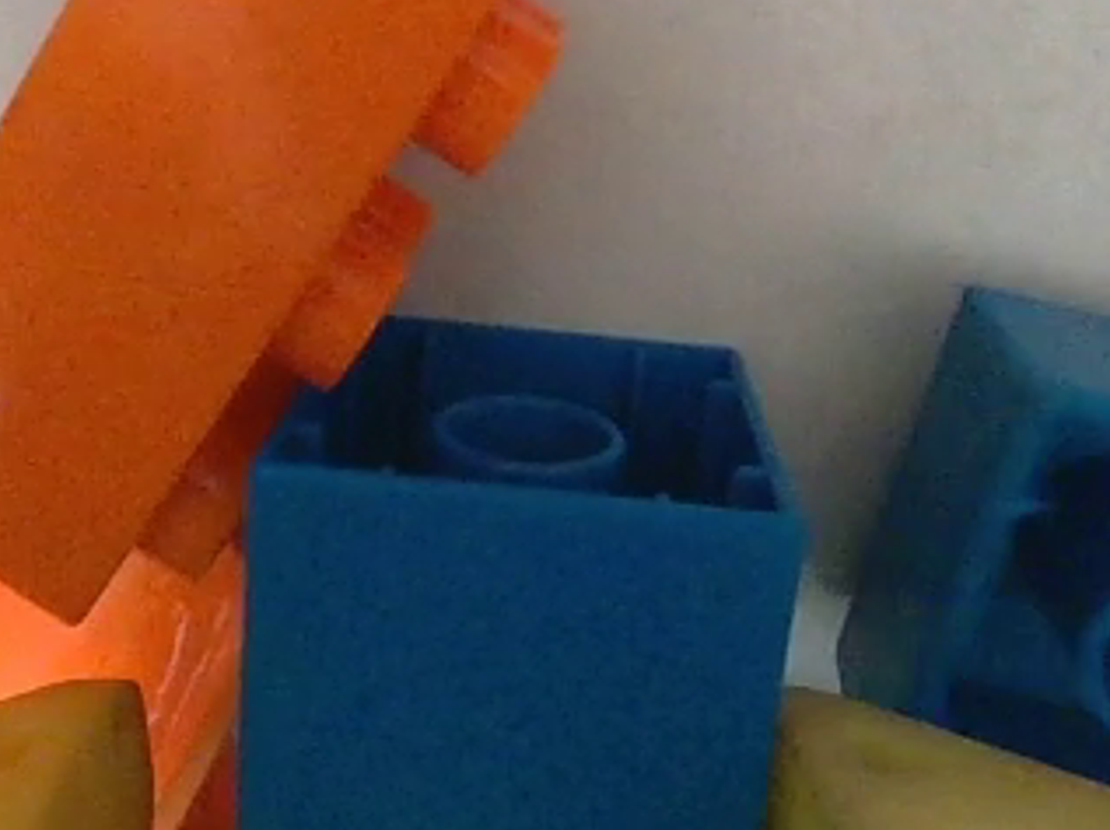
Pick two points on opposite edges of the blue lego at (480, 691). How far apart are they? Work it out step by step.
Actual size ≈ 3.0 cm
Opposite edges: (248, 666), (770, 724)
Size in pixels = √((770 − 248)² + (724 − 666)²) = 525 px
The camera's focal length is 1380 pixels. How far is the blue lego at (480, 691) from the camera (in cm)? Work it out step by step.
Depth = focal length × actual size / size in pixels = 1380 × 3.0 / 525 = 7.9 cm
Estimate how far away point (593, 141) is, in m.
0.104
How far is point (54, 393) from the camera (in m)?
0.080
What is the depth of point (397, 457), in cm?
10.3
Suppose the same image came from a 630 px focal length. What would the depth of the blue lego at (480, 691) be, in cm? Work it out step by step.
Depth = focal length × actual size / size in pixels = 630 × 3.0 / 525 = 3.6 cm
